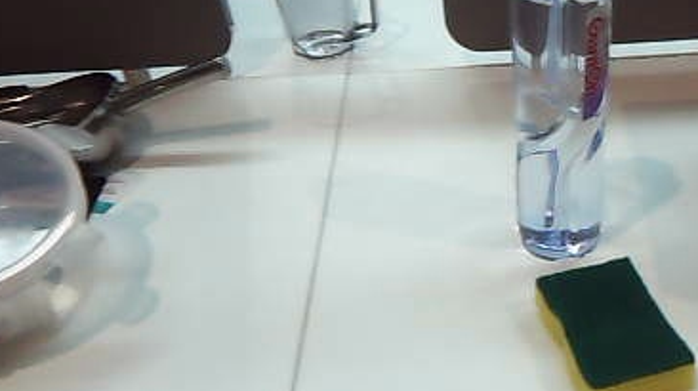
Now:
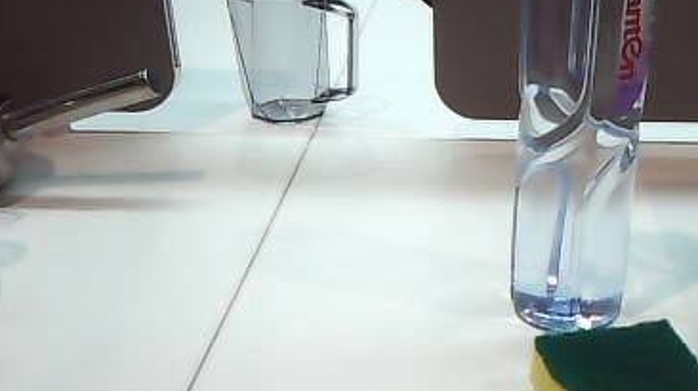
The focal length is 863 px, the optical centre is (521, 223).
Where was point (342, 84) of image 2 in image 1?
[367, 20]
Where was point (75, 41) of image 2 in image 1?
[148, 15]
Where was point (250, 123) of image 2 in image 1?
[295, 60]
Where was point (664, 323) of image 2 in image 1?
[626, 260]
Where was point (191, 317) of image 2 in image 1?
[292, 263]
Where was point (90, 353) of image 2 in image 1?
[230, 298]
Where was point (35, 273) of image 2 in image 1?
[170, 231]
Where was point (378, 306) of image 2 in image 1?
[423, 244]
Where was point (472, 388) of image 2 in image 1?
[495, 310]
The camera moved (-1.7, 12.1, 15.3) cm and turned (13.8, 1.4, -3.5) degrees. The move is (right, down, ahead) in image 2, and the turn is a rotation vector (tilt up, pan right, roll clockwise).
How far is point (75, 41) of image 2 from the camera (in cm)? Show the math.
In image 1: (148, 15)
Lens distortion: small
Without the rotation = (148, 15) rotated by (-13.8, -1.4, 3.5) degrees = (142, 203)
Disparity in y = 203 - 41 = 162 px
Pixels from centre = 203 - 223 = -20 px
Depth = (focal length · move down - pixels from centre · move ahead) / disparity = (863 · 12.1 - (-20) · 15.3) / 162 = (10442.3 - (-306)) / 162 = 10748.3 / 162 = 66.3 cm
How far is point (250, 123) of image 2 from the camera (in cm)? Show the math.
In image 1: (295, 60)
Lens distortion: small
Without the rotation = (295, 60) rotated by (-13.8, -1.4, 3.5) degrees = (280, 255)
Disparity in y = 255 - 123 = 132 px
Pixels from centre = 255 - 223 = 32 px
Depth = (focal length · move down - pixels from centre · move ahead) / disparity = (863 · 12.1 - 32 · 15.3) / 132 = (10442.3 - 489.6) / 132 = 9952.7 / 132 = 75.4 cm
